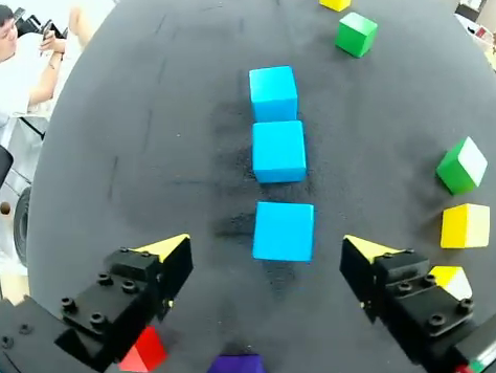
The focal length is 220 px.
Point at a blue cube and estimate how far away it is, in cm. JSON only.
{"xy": [284, 225], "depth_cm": 10.8}
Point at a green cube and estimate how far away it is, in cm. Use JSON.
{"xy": [356, 33], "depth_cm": 16.4}
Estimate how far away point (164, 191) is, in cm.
15.3
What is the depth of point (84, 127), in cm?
18.8
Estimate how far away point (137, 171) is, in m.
0.161
